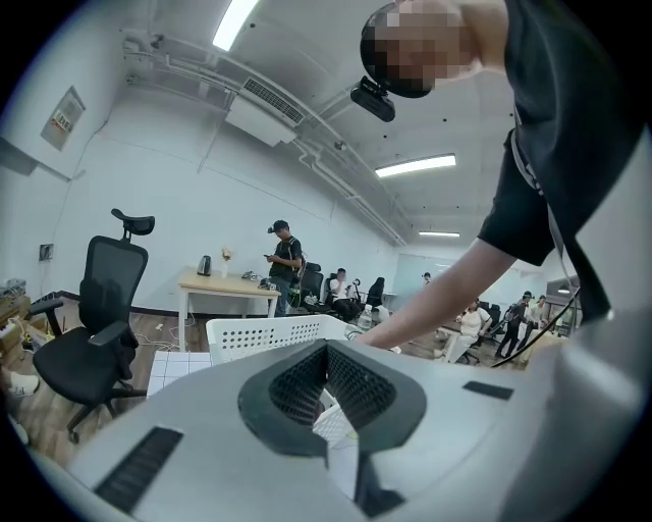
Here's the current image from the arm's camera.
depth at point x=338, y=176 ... 260.6 centimeters
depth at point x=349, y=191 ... 297.0 centimeters
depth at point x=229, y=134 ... 175.5 centimeters
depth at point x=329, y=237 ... 347.2 centimeters
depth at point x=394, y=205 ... 436.8 centimeters
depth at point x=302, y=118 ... 162.0 centimeters
